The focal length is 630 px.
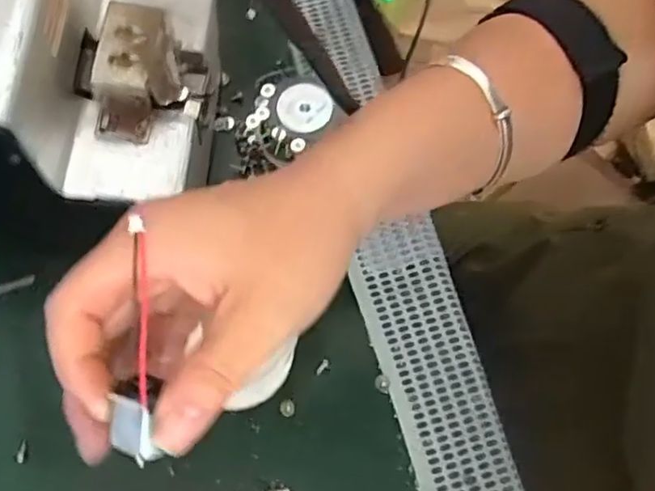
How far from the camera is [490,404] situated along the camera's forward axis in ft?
1.101

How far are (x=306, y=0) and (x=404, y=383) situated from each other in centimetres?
24.7

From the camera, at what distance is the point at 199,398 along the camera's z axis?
0.192m

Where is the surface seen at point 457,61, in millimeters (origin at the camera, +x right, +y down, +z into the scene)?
(51, -74, 261)

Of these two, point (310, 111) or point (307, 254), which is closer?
point (307, 254)

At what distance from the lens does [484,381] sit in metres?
0.339

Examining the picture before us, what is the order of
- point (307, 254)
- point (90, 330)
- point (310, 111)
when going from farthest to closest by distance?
1. point (310, 111)
2. point (307, 254)
3. point (90, 330)

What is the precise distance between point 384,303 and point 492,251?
0.597 ft

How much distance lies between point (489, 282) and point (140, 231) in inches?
13.44

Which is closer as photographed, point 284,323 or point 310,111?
point 284,323

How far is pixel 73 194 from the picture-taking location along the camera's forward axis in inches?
10.62

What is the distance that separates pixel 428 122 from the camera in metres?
0.244

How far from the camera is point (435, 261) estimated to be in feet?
1.173

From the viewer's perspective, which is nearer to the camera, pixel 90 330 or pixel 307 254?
pixel 90 330

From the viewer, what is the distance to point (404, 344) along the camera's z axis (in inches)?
13.54

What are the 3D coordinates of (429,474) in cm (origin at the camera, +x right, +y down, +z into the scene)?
(5.0, 11.4, 32.5)

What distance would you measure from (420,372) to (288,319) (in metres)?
0.157

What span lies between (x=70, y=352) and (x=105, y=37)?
0.151 m

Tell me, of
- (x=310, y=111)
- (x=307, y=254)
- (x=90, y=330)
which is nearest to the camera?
(x=90, y=330)

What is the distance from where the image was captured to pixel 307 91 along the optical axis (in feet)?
1.173

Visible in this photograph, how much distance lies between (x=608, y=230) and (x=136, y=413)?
1.117ft

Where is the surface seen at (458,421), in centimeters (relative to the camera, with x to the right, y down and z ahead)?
(6.6, 8.9, 33.3)

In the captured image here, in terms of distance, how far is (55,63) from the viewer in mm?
243
